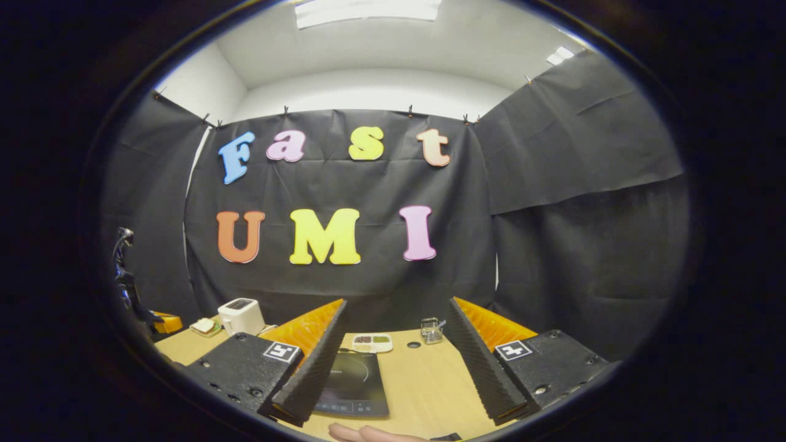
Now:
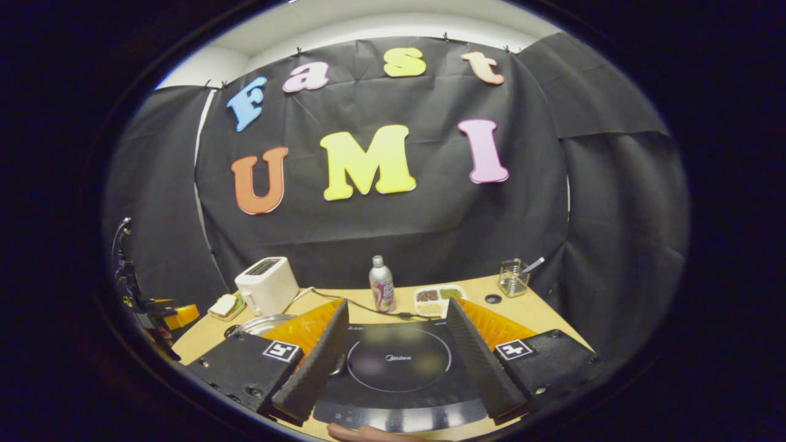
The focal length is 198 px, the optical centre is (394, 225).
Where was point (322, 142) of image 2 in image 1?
[291, 215]
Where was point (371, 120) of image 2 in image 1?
[331, 201]
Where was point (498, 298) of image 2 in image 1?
[418, 344]
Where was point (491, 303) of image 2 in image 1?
[412, 348]
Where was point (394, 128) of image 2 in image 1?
[348, 212]
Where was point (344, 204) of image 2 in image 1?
[305, 268]
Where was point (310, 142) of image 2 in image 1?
[282, 212]
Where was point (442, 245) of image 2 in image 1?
[378, 305]
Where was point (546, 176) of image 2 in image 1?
[475, 249]
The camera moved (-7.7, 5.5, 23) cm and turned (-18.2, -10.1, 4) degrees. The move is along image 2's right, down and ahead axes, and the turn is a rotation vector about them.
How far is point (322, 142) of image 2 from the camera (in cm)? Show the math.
Same point in image 1: (291, 215)
Lens distortion: too large to triangulate
Depth by eye ≈ 68.2 cm
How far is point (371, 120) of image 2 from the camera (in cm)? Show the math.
Same point in image 1: (331, 201)
Lens distortion: too large to triangulate
Depth by eye ≈ 67.9 cm
